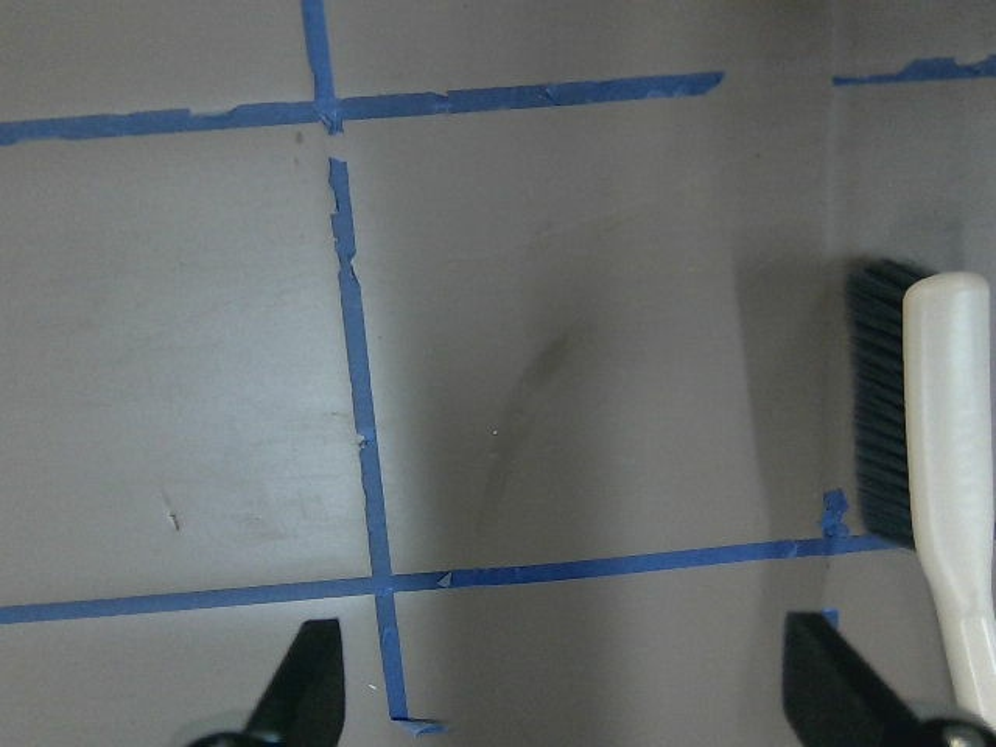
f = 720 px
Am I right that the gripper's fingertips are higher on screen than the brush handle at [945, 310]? No.
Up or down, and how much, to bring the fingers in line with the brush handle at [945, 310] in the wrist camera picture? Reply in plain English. In gripper coordinates, the vertical delta from the gripper's pointing axis to the brush handle at [945, 310] is 6.8 centimeters up.
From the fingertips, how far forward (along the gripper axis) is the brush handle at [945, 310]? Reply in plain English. In the gripper's forward direction, the gap from the tips to the brush handle at [945, 310] measures 16.2 centimeters.
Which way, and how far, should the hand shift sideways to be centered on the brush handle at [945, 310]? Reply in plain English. The off-center distance of the brush handle at [945, 310] from the gripper centerline is 17.8 centimeters right.
